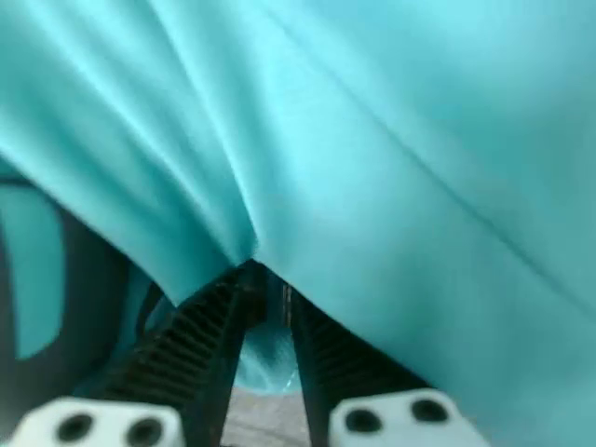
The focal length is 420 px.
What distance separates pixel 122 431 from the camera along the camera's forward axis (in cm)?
7.0
